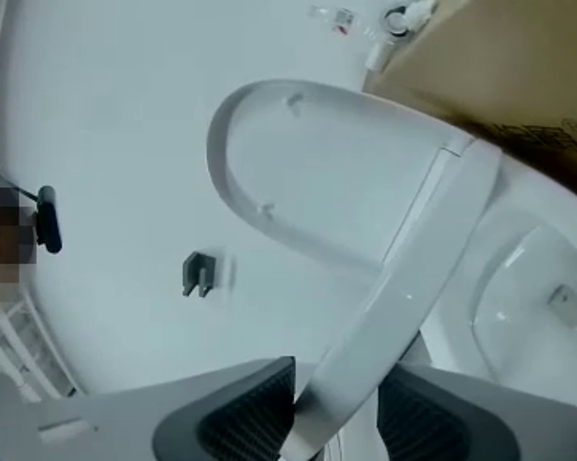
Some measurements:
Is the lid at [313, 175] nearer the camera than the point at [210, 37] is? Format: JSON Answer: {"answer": true}
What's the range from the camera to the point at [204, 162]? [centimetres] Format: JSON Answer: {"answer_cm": 83.6}
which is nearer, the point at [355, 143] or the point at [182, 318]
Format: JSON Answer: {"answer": "point at [355, 143]"}
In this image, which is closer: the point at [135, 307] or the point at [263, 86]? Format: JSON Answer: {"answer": "point at [263, 86]"}
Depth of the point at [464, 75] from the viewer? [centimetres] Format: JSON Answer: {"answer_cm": 22.2}
